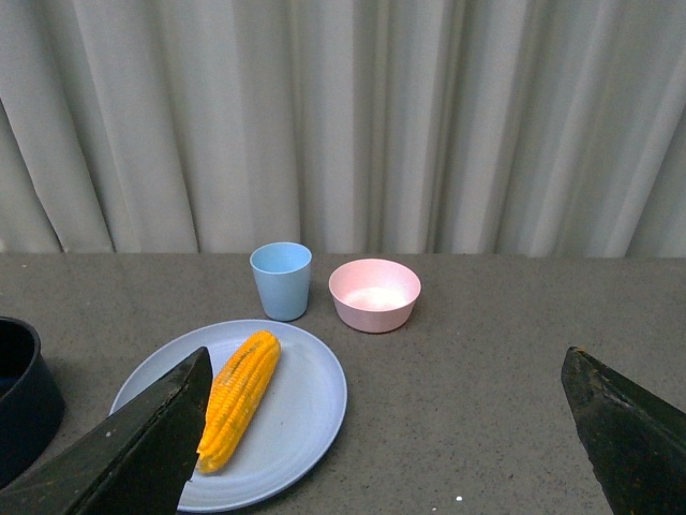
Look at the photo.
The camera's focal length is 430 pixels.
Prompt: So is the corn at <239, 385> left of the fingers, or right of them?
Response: Pretty sure it's left.

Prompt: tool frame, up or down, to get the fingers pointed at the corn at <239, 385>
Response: Move down.

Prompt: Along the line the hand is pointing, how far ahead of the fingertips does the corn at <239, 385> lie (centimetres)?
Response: 21.0 cm more.

